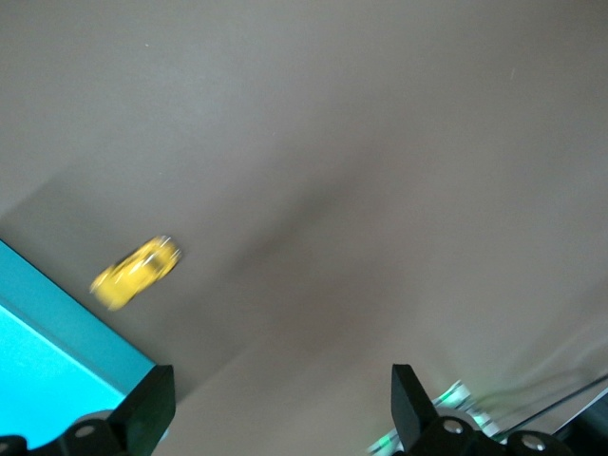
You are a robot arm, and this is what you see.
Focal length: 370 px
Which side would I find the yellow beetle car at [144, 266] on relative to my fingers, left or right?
left
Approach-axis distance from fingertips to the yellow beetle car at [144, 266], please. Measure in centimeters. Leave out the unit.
30.1
